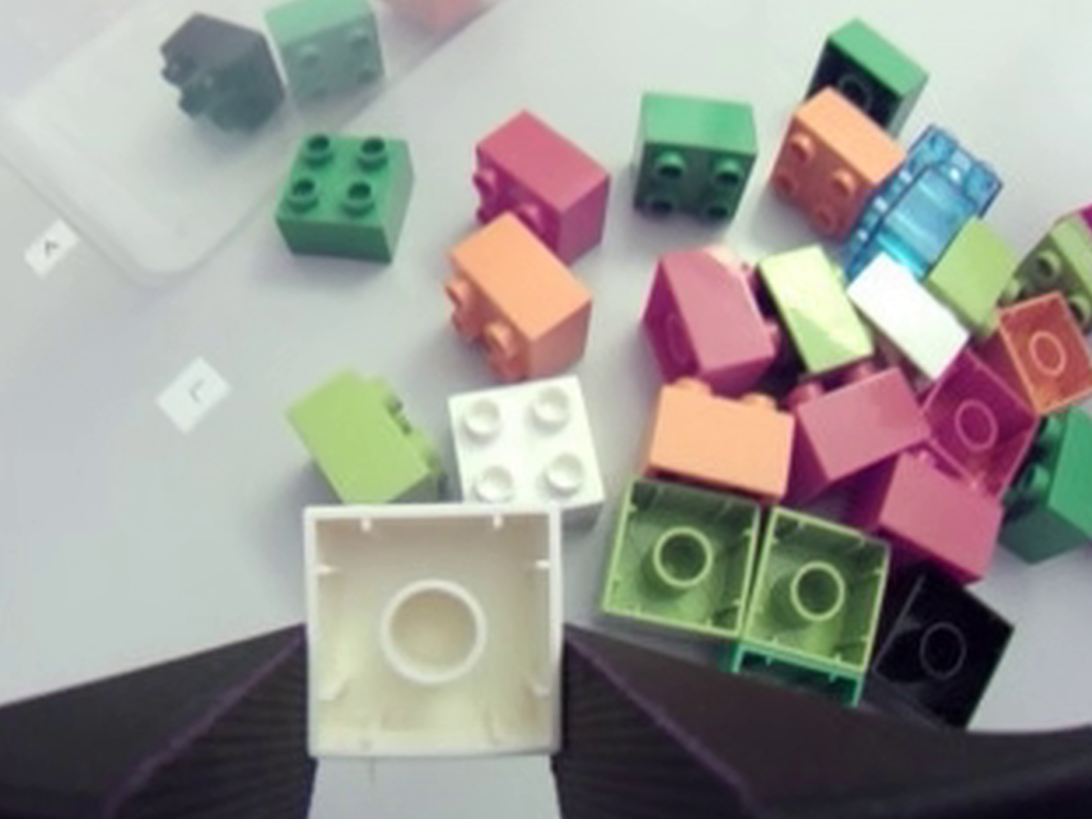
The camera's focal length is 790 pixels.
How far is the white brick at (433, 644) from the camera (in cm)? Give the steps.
Actual size ≈ 3.3 cm
Edges: (431, 505), (436, 754)
Size in the image = √((436 - 431)² + (754 - 505)²) = 249 px
Depth = focal length · actual size / size in the image = 790 · 3.3 / 249 = 10.5 cm
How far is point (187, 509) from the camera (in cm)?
20.4
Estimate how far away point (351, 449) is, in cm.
17.2
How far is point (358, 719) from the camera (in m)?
0.098
